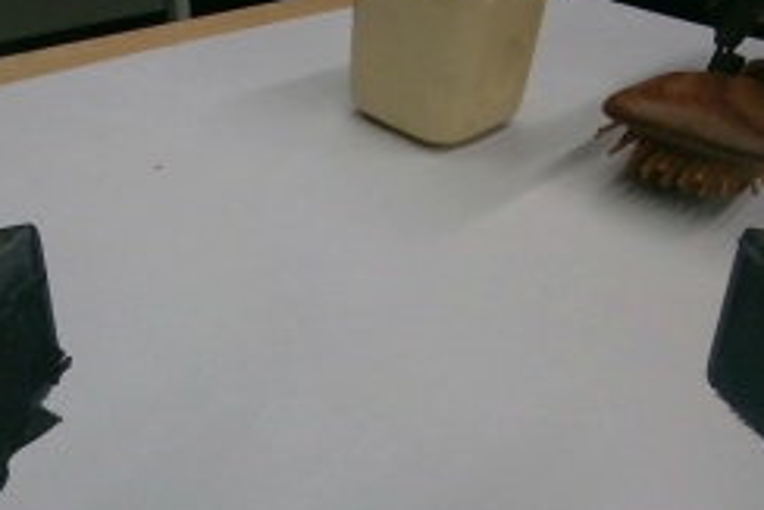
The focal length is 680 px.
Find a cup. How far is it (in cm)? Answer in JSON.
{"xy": [452, 20], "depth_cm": 32.4}
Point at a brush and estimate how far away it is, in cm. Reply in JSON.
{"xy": [706, 117], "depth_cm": 32.0}
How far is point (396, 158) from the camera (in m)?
0.363
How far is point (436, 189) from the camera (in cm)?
33.9
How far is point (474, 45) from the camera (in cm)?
33.1
